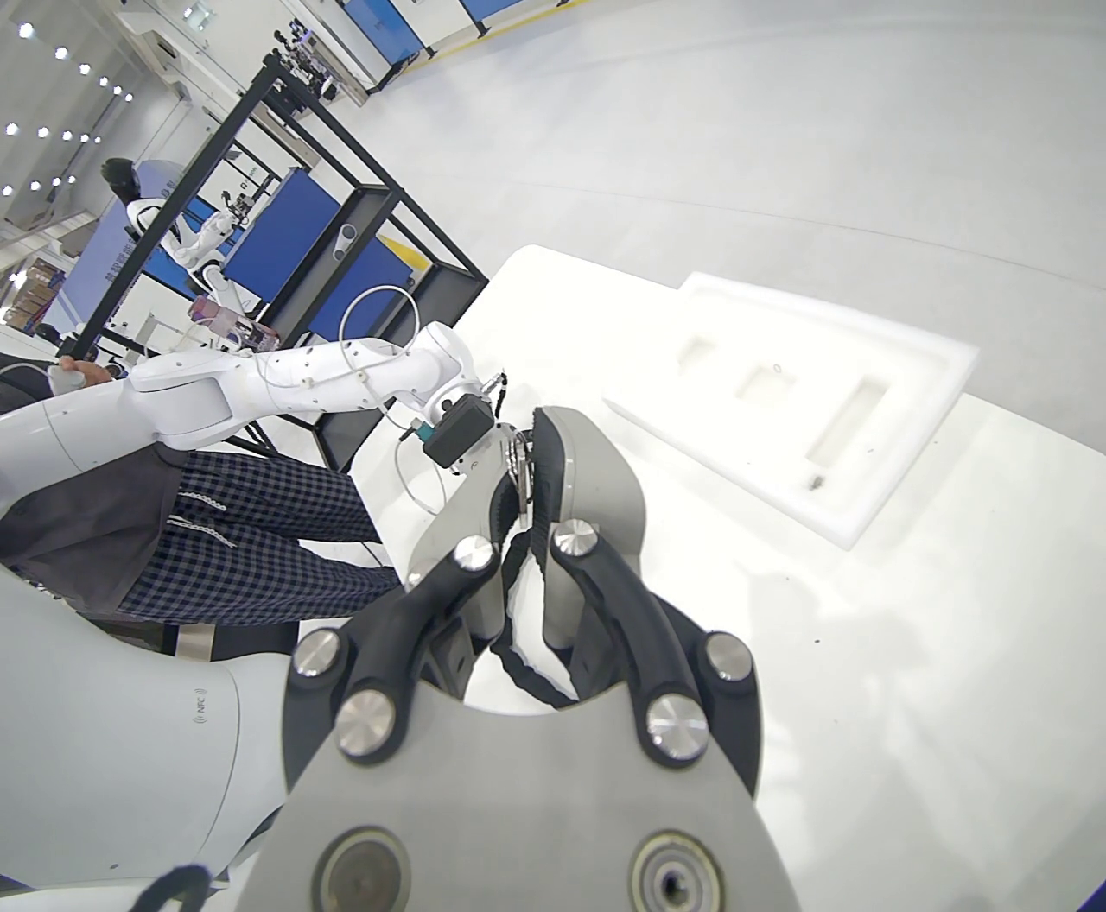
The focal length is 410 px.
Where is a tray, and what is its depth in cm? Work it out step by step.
Location: (796, 389)
Edges: (676, 309), (919, 454)
Size in pixels = √((919 − 676)² + (454 − 309)²) = 283 px
True size ≈ 29.7 cm
Depth = focal length × true size / size in pixels = 410 × 29.7 / 283 = 43.0 cm
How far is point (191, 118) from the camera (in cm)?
467.9
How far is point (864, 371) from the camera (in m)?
0.370
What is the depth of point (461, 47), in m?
4.325
